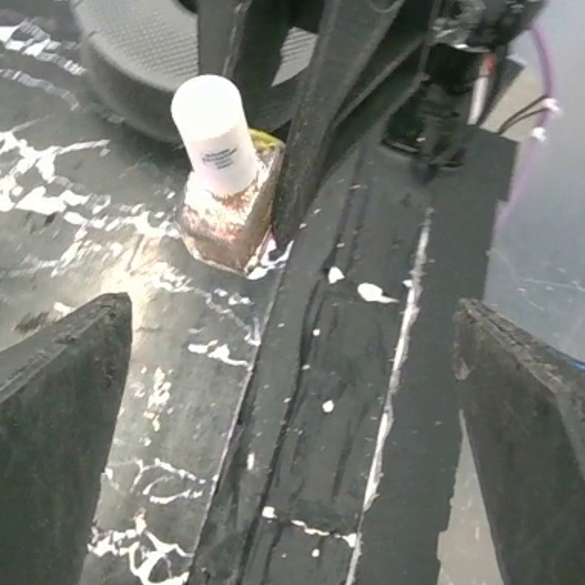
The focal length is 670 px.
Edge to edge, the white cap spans 1.4 cm.
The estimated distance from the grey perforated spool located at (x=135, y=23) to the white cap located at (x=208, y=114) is 36.6 cm.
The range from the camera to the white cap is 14.3 cm.
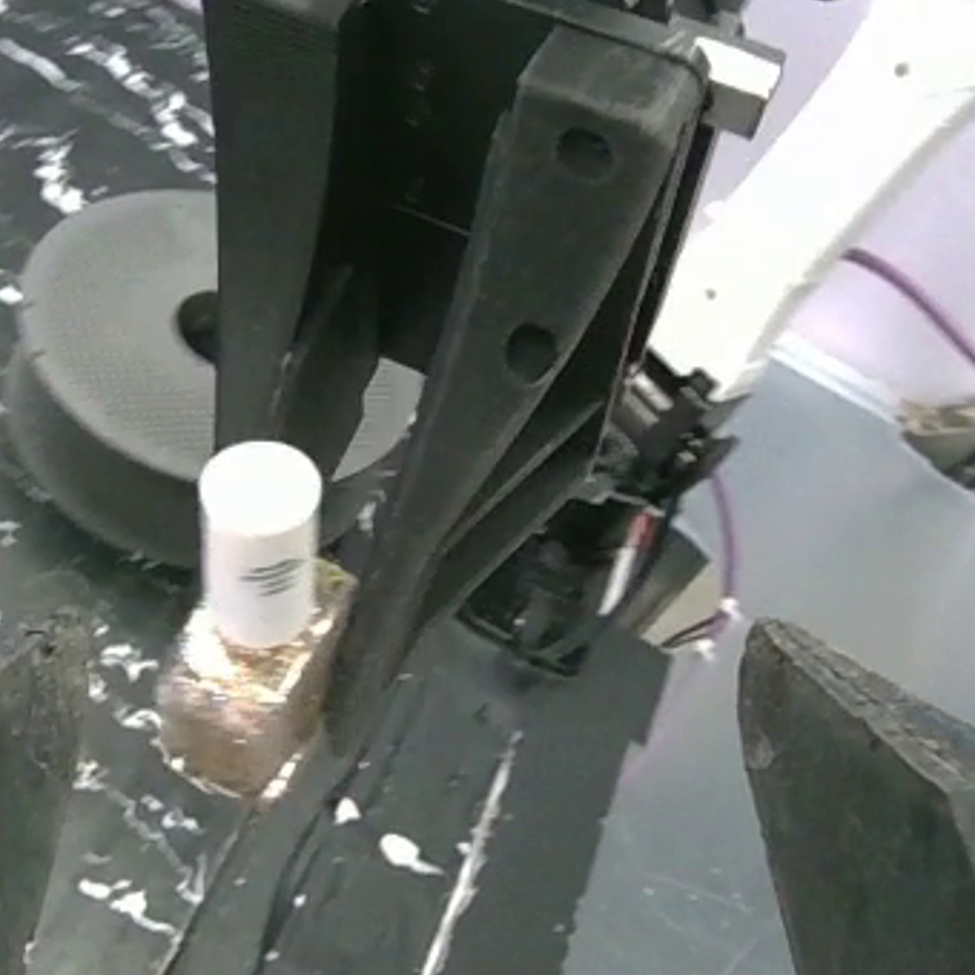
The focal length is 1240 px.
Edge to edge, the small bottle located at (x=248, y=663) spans 2.2 cm.
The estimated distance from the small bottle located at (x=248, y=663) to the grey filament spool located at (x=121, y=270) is 45.4 cm.
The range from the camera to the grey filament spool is 60.4 cm.
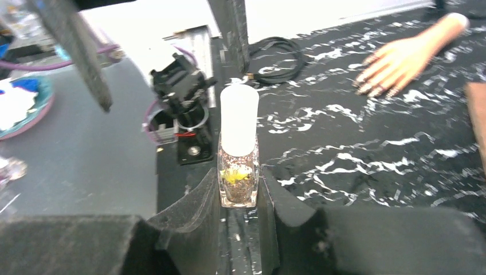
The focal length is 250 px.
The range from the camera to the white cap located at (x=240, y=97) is 9.7 cm.
